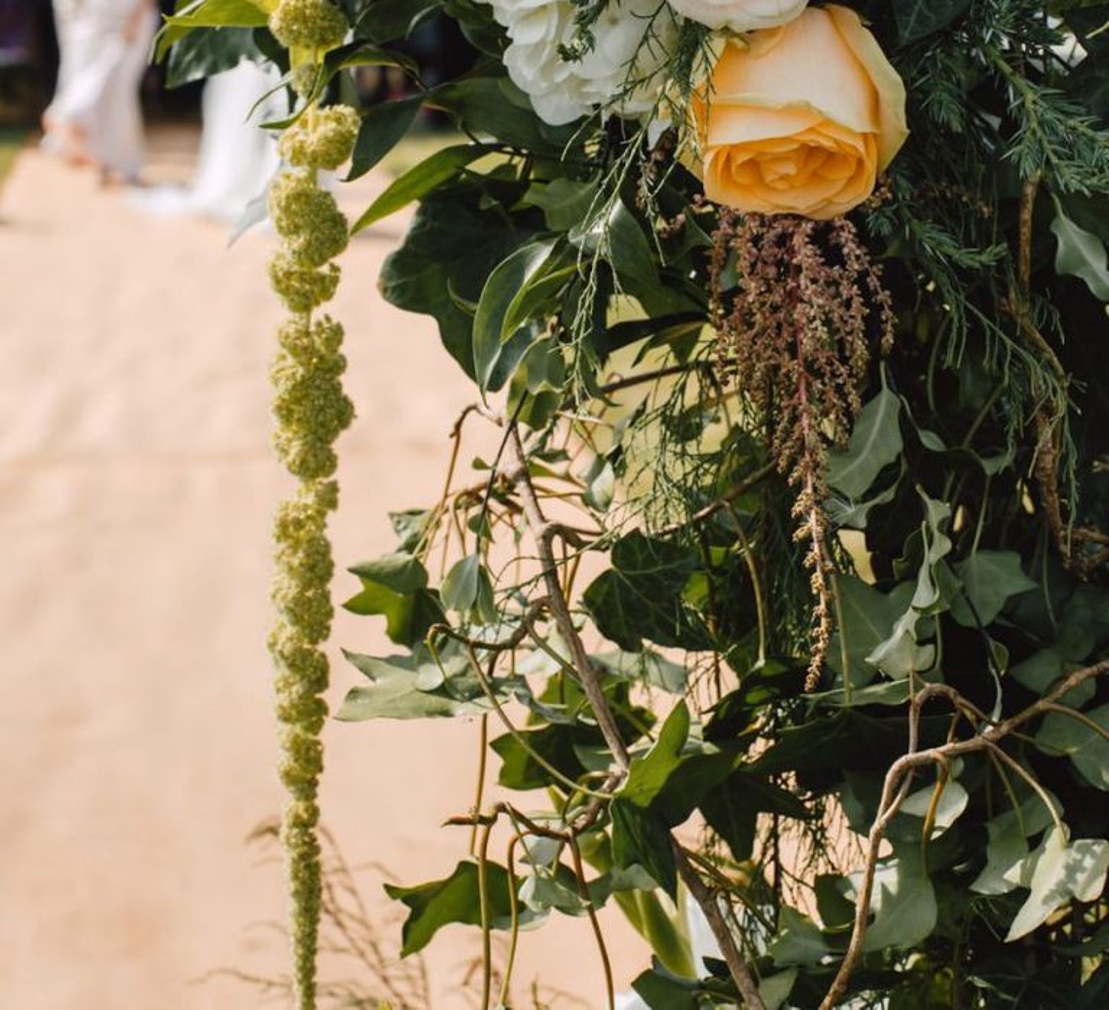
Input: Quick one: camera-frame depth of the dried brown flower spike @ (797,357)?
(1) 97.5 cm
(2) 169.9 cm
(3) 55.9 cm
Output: (1) 97.5 cm
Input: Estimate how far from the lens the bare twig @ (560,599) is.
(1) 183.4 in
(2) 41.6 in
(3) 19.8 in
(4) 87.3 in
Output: (2) 41.6 in
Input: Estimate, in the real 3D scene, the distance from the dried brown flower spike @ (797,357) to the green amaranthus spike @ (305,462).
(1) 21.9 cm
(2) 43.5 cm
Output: (1) 21.9 cm
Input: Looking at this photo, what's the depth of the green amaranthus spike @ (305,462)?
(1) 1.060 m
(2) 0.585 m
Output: (1) 1.060 m
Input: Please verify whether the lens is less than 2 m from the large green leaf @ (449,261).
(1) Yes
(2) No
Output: (1) Yes
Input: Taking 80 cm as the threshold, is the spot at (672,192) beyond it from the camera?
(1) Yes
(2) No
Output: (1) Yes
